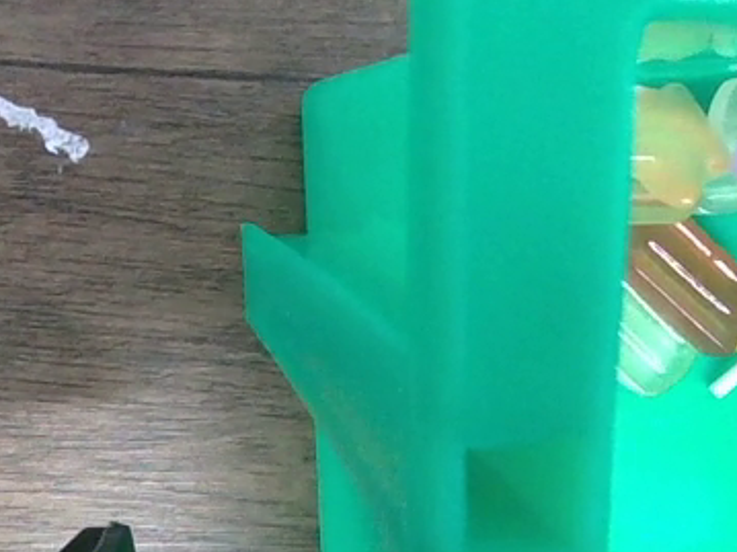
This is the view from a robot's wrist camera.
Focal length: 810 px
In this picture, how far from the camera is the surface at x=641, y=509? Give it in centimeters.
14.1 cm
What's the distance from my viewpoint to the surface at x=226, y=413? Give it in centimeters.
12.0 cm
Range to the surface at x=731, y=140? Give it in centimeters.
11.2 cm
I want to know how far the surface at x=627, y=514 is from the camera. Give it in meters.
0.140 m
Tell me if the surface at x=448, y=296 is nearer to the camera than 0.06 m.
yes
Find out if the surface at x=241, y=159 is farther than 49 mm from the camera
yes
